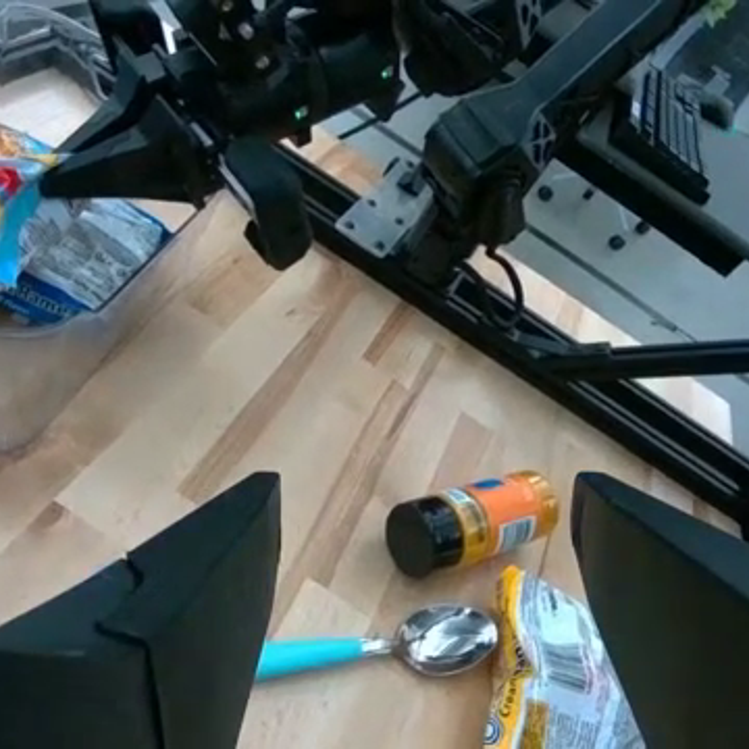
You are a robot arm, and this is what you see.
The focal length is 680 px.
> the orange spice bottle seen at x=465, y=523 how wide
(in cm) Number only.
4.3
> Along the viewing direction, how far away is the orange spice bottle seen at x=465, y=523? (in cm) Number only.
39.0
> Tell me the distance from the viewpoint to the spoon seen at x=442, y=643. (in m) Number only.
0.364
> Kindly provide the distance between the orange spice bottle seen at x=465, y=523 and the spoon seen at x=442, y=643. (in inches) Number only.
2.7
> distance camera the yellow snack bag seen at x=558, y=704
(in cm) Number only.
33.4
